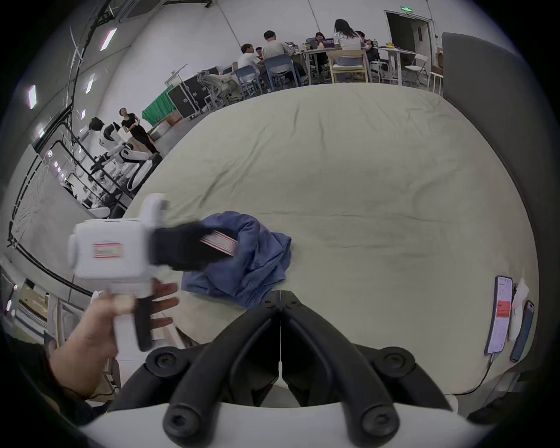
Judging by depth only, is the spot at [337, 277] nearer to the viewer than the spot at [150, 212]? -> no
For this image, determine the depth of the spot at [343, 113]. Answer in mm. Answer in a sentence. -> The image puts the spot at [343, 113] at a depth of 550 mm.
Quick one: depth of the spot at [197, 129], in mm? Answer in a sentence. -> From where the picture was taken, the spot at [197, 129] is about 1104 mm away.
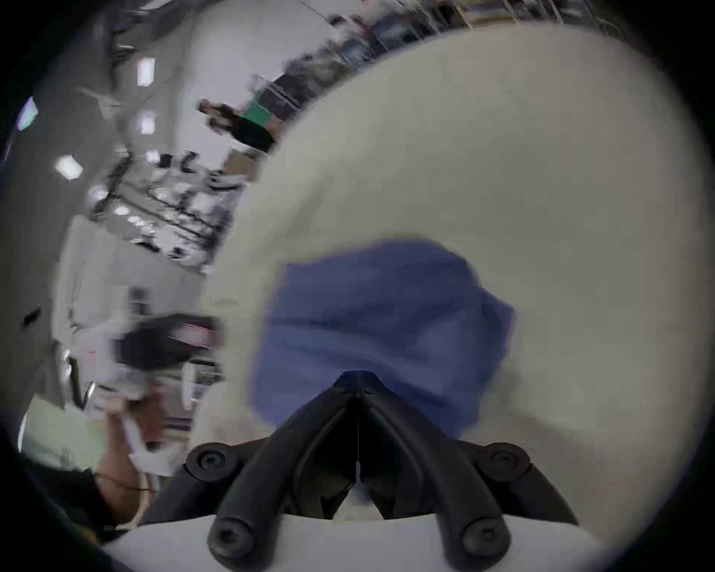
Judging by depth only, is the spot at [298, 205] nearer to the viewer than the spot at [184, 234]? -> yes
For this image, determine the depth of the spot at [453, 199]. Answer in mm. Answer in a sentence. -> The image puts the spot at [453, 199] at a depth of 172 mm.
Quick one: depth of the spot at [231, 261], in mm? Answer in a sentence. -> From where the picture was taken, the spot at [231, 261] is about 499 mm away.
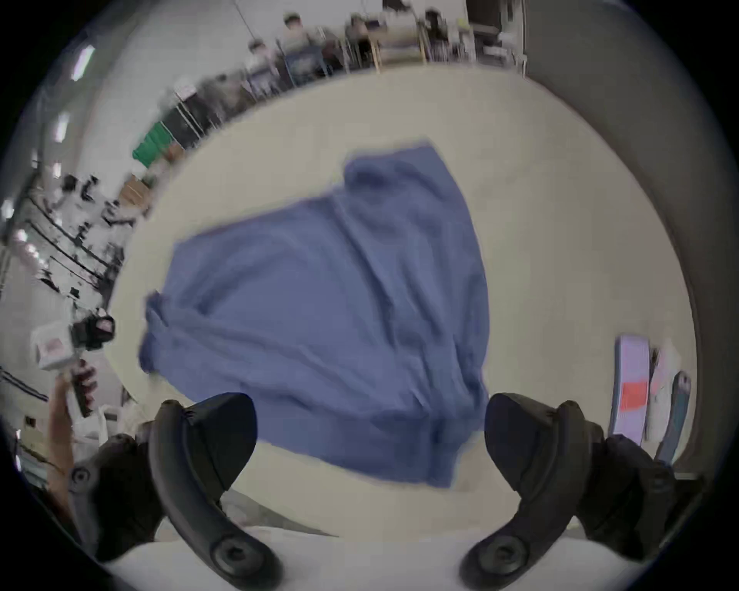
Judging by depth only, is the spot at [352, 153] nearer to the viewer than the spot at [474, 292]? -> no
For this image, determine the depth of the spot at [527, 170]. Answer in mm. Answer in a sentence. -> The image puts the spot at [527, 170] at a depth of 296 mm.
Quick one: depth of the spot at [550, 259], in mm? Answer in a sentence. -> From where the picture was taken, the spot at [550, 259] is about 227 mm away.
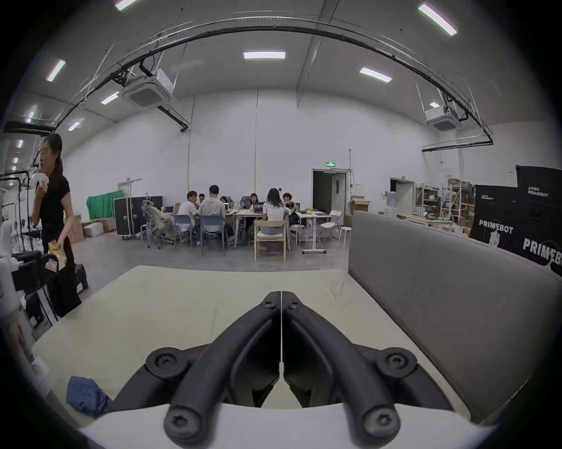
Judging by depth only, is the spot at [309, 108] nearer to the viewer than the spot at [318, 302]? -> no
For this image, determine the depth of the spot at [214, 253]. Answer in mm. Answer in a sentence. -> The image puts the spot at [214, 253] at a depth of 3224 mm.
Quick one: depth of the spot at [176, 143], in mm? Answer in a sentence. -> From where the picture was taken, the spot at [176, 143] is about 5245 mm away.
